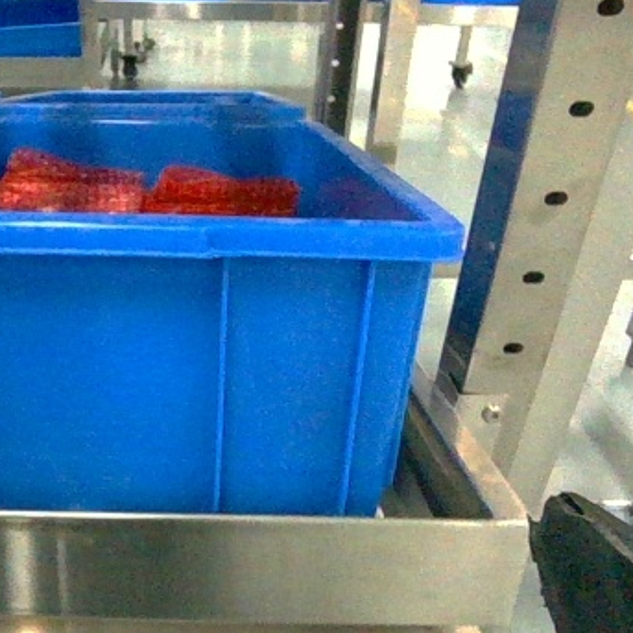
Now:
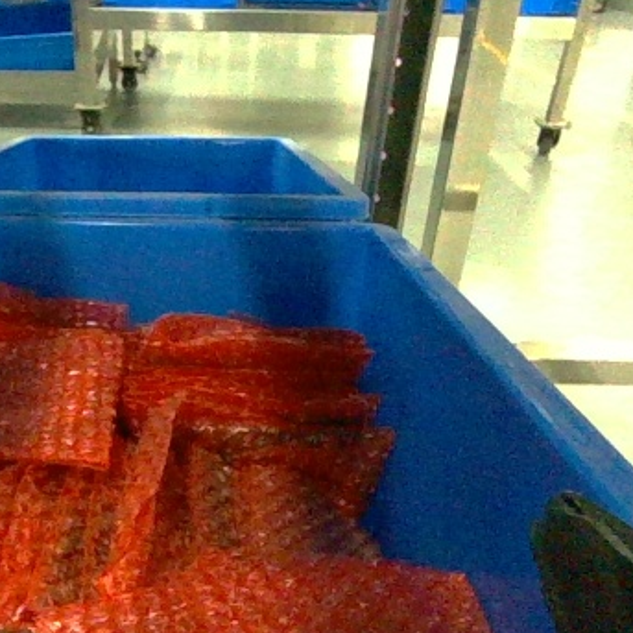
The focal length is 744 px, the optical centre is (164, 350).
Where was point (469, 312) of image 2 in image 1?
[346, 141]
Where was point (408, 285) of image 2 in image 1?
[320, 141]
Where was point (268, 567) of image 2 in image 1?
hidden
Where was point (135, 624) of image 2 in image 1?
hidden
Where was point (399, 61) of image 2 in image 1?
[340, 22]
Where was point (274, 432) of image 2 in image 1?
hidden
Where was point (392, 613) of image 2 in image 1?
hidden
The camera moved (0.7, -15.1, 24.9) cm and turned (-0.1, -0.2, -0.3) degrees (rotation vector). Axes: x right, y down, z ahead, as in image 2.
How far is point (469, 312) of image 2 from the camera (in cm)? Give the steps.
Same point in image 1: (346, 141)
Lens distortion: small
Without the rotation = (346, 141) rotated by (0.1, 0.2, 0.3) degrees = (350, 140)
Parallax in y = 140 - 312 = -172 px
Pixels from centre = 140 - 350 = -210 px
Depth = (focal length * move down - pixels from centre * move ahead) / parallax = (744 * (-15.1) - (-210) * 24.9) / (-172) = (-11234.4 - (-5229)) / (-172) = -6005.4 / (-172) = 34.9 cm
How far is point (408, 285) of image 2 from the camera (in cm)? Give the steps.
Same point in image 1: (320, 141)
Lens distortion: small
Without the rotation = (320, 141) rotated by (0.1, 0.2, 0.3) degrees = (324, 140)
Parallax in y = 140 - 285 = -145 px
Pixels from centre = 140 - 350 = -210 px
Depth = (focal length * move down - pixels from centre * move ahead) / parallax = (744 * (-15.1) - (-210) * 24.9) / (-145) = (-11234.4 - (-5229)) / (-145) = -6005.4 / (-145) = 41.4 cm
